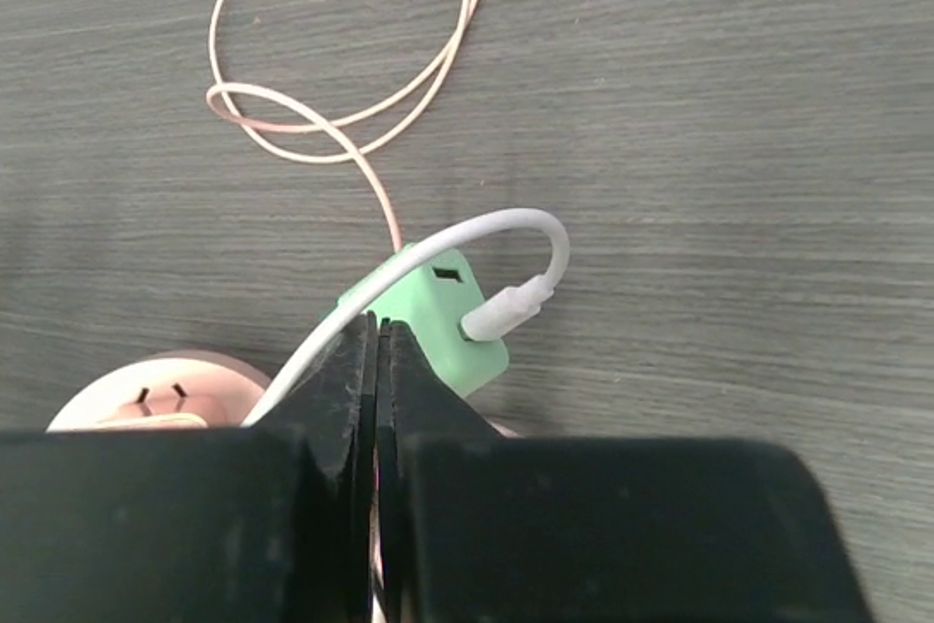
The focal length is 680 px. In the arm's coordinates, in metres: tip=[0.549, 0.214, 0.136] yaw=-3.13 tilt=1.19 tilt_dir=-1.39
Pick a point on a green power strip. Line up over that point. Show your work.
Green power strip: at (437, 291)
Where the gripper would land: (505, 382)
Gap right in the image: about 0.003 m
Gap up in the image: about 0.016 m
Image right, in the arm's axes = (cos(yaw), sin(yaw)) = (cos(-3.13), sin(-3.13)) = (-1.000, -0.012)
Image up, in the arm's axes = (-sin(yaw), cos(yaw)) = (0.012, -1.000)
Move = gap right * image right + gap up * image up = 0.003 * (-1.000, -0.012) + 0.016 * (0.012, -1.000) = (-0.003, -0.016) m
Target = tip + move = (0.549, 0.214) + (-0.003, -0.016) = (0.546, 0.198) m
Distance to move = sqrt((-0.003)^2 + (-0.016)^2) = 0.016 m
Lined up before moving (within 0.02 m)? 0.016 < 0.02, so yes
